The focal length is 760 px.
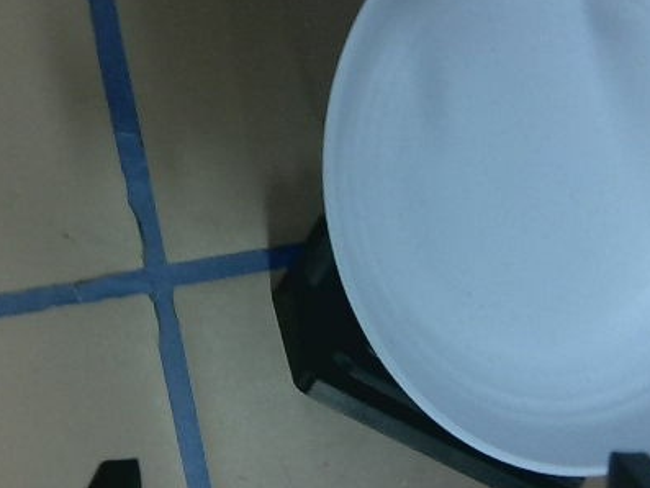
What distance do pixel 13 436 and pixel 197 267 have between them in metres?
0.102

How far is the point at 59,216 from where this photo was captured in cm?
28.8

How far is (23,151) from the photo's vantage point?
27.9 cm

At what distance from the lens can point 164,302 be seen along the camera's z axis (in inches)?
12.01

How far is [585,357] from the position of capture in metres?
0.294

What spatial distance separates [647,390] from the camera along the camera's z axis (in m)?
0.286

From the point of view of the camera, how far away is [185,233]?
299 millimetres

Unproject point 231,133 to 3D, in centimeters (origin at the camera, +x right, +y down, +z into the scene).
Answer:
(-3.6, -4.3, 29.0)

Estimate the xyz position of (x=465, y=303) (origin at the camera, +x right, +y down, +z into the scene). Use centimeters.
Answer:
(5.3, 2.2, 28.7)

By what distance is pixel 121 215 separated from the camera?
0.959 ft

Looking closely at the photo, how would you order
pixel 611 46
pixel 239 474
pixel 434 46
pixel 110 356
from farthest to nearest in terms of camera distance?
pixel 239 474, pixel 110 356, pixel 611 46, pixel 434 46

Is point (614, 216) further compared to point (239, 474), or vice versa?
point (239, 474)

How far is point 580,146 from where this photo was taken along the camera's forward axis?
0.292 m

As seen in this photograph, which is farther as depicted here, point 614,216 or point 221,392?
point 221,392

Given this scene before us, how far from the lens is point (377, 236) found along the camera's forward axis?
0.263 meters

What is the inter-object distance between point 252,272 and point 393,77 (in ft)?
0.328

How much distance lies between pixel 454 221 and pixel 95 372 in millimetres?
155

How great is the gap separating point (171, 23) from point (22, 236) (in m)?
0.099

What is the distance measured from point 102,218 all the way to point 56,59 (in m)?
0.062

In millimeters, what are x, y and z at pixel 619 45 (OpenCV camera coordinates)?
(111, -75, 285)

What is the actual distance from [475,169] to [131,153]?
13.0 centimetres

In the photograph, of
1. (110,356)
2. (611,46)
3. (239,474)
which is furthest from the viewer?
(239,474)

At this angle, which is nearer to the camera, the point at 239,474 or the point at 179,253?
the point at 179,253
